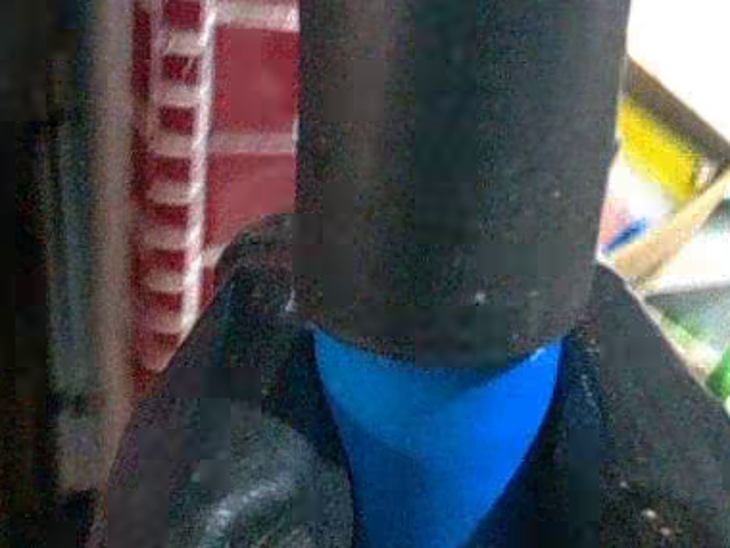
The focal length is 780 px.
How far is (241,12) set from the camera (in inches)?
10.95

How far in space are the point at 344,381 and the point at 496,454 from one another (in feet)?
0.04

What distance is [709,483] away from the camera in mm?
60

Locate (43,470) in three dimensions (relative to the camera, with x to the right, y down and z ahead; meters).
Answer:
(-0.363, 0.219, 0.891)

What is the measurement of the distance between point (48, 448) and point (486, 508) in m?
0.91

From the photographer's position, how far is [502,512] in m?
0.07

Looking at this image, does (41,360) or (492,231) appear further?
(41,360)

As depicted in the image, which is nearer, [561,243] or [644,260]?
[561,243]

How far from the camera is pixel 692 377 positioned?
6.7 centimetres

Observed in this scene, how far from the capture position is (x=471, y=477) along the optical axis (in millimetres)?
64

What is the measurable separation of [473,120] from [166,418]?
35mm

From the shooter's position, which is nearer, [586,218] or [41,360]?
[586,218]

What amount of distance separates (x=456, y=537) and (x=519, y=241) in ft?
0.09

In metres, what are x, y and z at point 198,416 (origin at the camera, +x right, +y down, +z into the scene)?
(-0.013, 0.011, 0.062)

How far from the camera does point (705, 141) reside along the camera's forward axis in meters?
0.85

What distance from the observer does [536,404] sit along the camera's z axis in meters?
0.06

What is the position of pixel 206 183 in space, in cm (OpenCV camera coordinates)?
(-6.3, -3.7, 30.8)

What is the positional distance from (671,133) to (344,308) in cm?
89.5

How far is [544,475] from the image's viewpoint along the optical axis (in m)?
0.07

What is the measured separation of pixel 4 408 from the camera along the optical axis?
77.0 centimetres

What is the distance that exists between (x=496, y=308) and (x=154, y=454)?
0.095 feet
